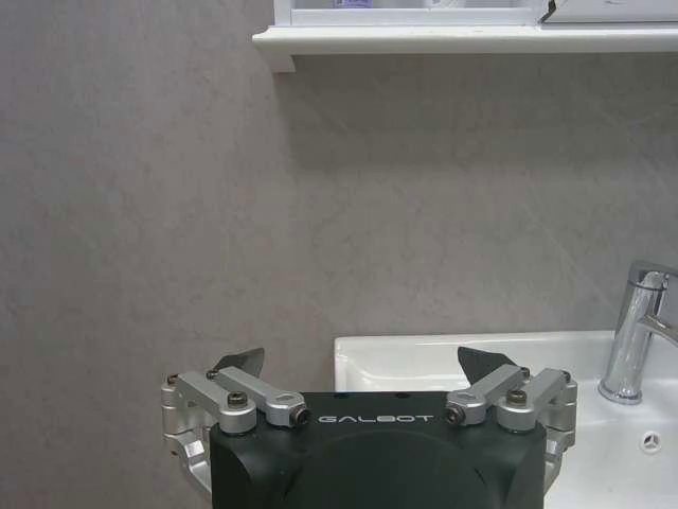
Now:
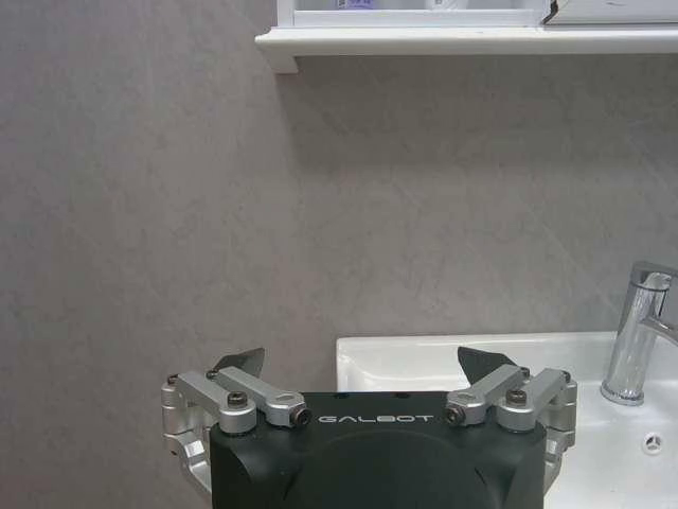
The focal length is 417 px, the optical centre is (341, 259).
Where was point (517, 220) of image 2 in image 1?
[515, 219]
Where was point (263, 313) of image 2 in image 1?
[261, 313]
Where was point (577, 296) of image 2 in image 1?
[576, 295]
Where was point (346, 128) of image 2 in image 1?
[345, 128]
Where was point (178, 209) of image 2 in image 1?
[176, 209]
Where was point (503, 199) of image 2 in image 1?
[502, 199]
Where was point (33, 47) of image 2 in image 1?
[30, 46]
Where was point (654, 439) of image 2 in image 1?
[652, 438]
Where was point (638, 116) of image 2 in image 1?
[636, 115]
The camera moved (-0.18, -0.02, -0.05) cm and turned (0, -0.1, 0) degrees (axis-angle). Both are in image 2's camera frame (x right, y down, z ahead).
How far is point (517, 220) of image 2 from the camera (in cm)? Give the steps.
In image 1: (515, 219)
Lens distortion: small
Without the rotation = (515, 219) rotated by (0, 0.1, 0) degrees = (516, 219)
Shift in x = 516 − 517 = -1 px, too small to triangulate
Depth ≈ 58.3 cm
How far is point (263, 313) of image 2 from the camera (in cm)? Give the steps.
In image 1: (261, 313)
Lens distortion: small
Without the rotation = (261, 313) rotated by (0, 0.1, 0) degrees = (262, 313)
Shift in x = 262 − 263 = -1 px, too small to triangulate
Depth ≈ 61.3 cm
